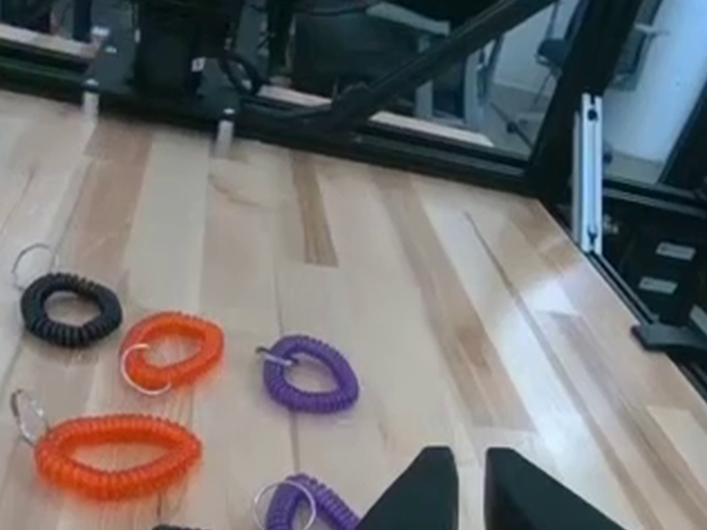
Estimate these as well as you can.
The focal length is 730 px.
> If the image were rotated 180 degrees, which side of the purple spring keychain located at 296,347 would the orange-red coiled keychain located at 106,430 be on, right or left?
Right.
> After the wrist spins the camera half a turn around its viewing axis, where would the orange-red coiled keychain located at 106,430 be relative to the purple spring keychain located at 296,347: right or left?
Right.
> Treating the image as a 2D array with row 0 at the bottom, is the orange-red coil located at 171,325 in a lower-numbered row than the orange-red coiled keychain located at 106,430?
No.
